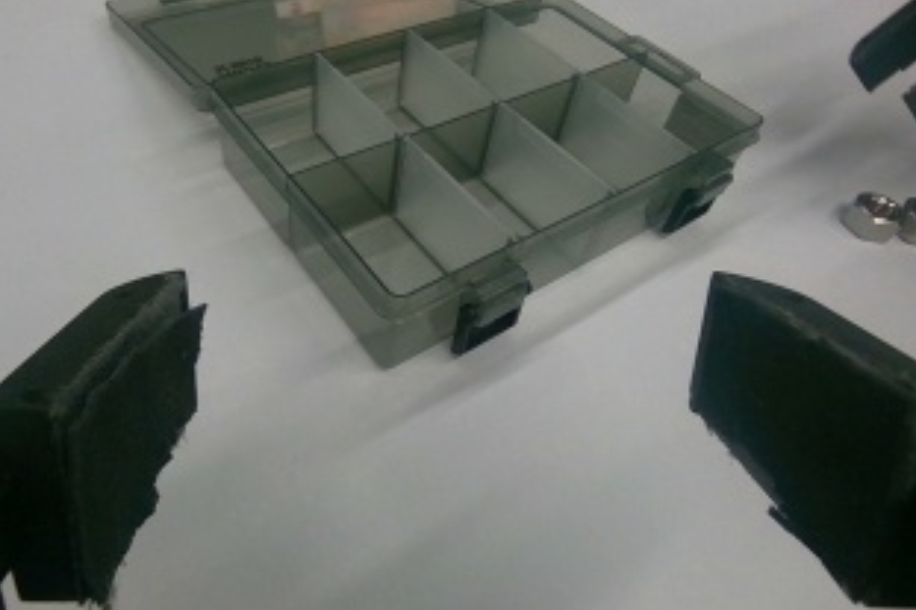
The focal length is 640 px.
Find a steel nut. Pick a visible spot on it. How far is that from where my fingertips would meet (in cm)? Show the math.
Where the fingertips would meet: pixel (443, 308), depth ≈ 11.4 cm
Steel nut: pixel (873, 213), depth ≈ 29.0 cm
Ahead = object depth - fingertip depth = 29.0 - 11.4 = 17.6 cm
Right of the fingertips ≈ 21.2 cm
Down from the fingertips ≈ -3.1 cm
Distance = √(ahead² + right² + down²) = √(17.6² + 21.2² + (-3.1)²) = 27.7 cm
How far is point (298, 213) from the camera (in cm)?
21.9
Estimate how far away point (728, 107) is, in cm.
28.5
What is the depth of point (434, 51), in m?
0.287
